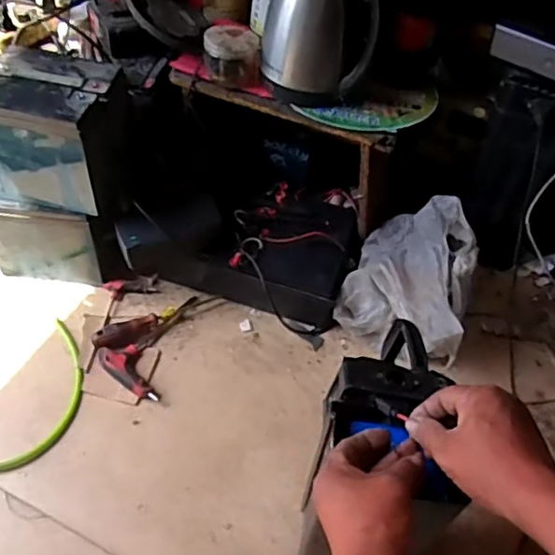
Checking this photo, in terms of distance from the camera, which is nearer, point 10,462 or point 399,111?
point 10,462

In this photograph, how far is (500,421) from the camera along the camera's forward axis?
1.486 feet

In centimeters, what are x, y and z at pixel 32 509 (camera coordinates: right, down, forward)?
(-33.1, 31.3, 79.8)

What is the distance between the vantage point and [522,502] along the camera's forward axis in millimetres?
408

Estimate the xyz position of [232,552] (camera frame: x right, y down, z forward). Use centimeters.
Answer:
(-6.0, 36.4, 78.2)

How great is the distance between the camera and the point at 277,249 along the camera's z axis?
987 millimetres

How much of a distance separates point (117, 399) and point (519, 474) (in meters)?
0.634

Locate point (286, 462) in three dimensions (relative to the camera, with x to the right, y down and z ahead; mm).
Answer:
(13, 261, 838)

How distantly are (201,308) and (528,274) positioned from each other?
0.627 meters

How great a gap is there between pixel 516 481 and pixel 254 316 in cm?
64.3

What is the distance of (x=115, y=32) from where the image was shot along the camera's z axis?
95.1 centimetres

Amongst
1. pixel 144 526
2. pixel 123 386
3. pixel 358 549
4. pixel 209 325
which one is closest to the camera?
pixel 358 549

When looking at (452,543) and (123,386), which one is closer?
(452,543)

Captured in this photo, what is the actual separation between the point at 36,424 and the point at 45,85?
48.7 cm

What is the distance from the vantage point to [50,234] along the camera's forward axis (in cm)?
95.6

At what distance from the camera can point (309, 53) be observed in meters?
0.892

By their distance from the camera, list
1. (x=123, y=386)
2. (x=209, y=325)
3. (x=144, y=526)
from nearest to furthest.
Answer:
(x=144, y=526)
(x=123, y=386)
(x=209, y=325)

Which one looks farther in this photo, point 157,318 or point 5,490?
point 157,318

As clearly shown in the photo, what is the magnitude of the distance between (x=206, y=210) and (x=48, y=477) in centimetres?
45.8

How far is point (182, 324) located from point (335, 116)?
16.67 inches

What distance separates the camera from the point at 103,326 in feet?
3.155

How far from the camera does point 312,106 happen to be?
0.946 metres

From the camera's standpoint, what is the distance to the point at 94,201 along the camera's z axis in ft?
2.915
